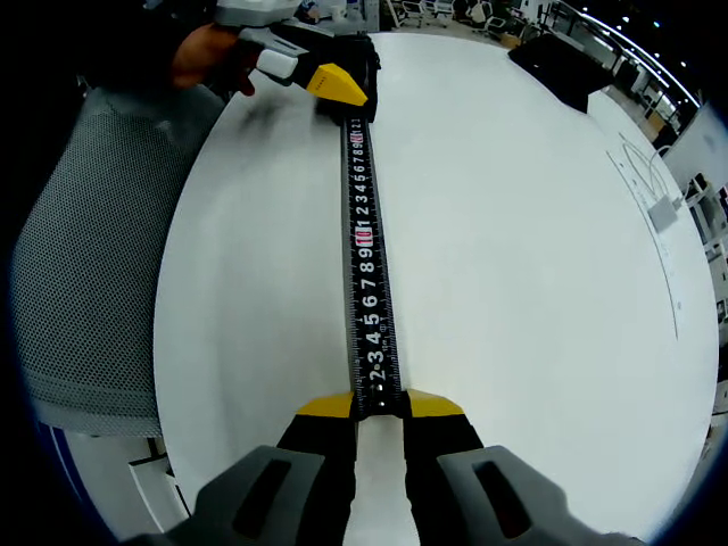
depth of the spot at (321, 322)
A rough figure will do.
Looks like 14 centimetres.

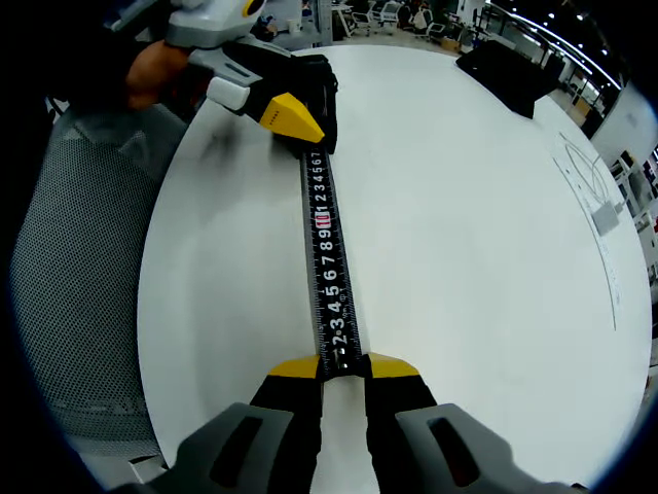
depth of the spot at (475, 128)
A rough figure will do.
Looks like 21 centimetres.

